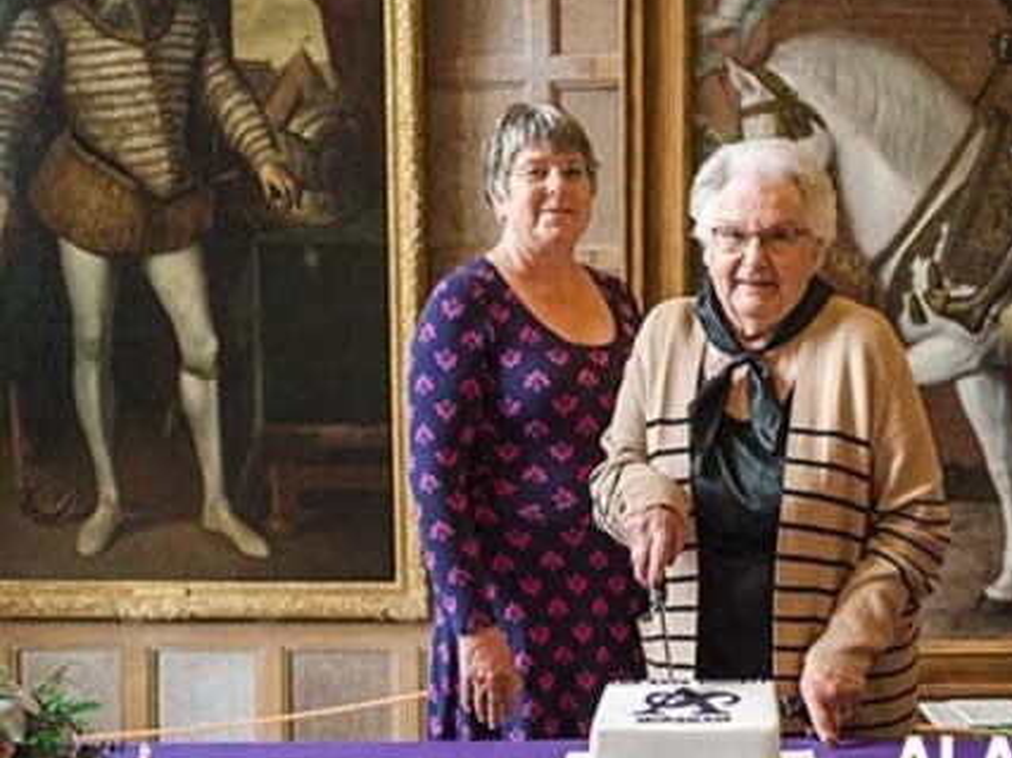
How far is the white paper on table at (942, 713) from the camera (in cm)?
405.1
